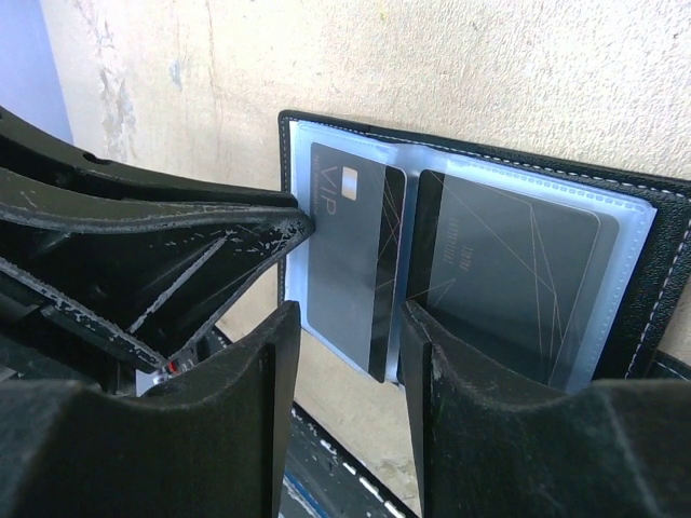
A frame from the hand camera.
Give me the range from the camera to pixel <409, 500>. I need it in m. Digits only.
Answer:
0.20
How far would I have to move to get from pixel <183, 379> to pixel <522, 123> in a straight line? I need it in m. Digits only.
Answer:
0.10
What's the camera depth reading for pixel <375, 282>? I need it in m. Digits only.
Answer:
0.16
Out of pixel <394, 179> and pixel <183, 379>, which one is the farther away?
Answer:
pixel <394, 179>
Is pixel <106, 296> set back farther from the camera than pixel <522, 123>? Yes or no?
Answer:
Yes
